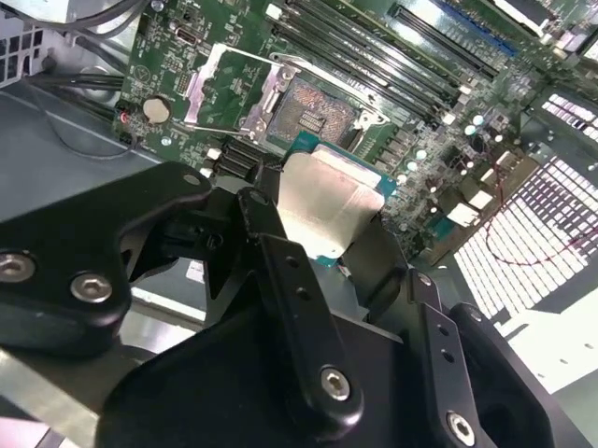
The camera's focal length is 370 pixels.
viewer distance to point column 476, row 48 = 26.4 cm
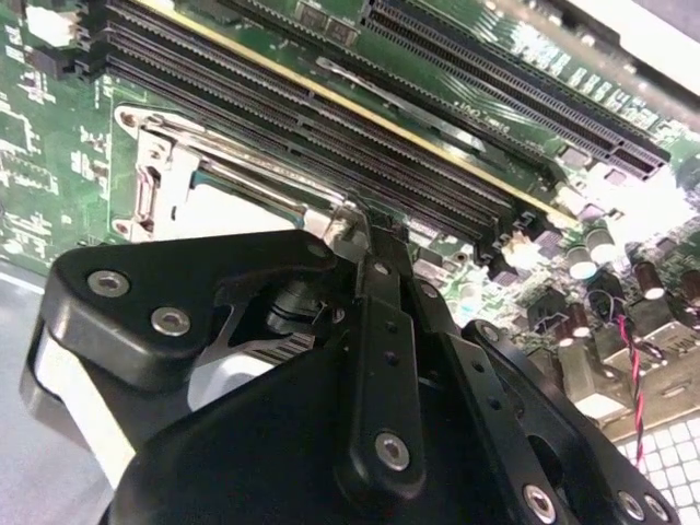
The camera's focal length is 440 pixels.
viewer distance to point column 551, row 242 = 12.8 cm
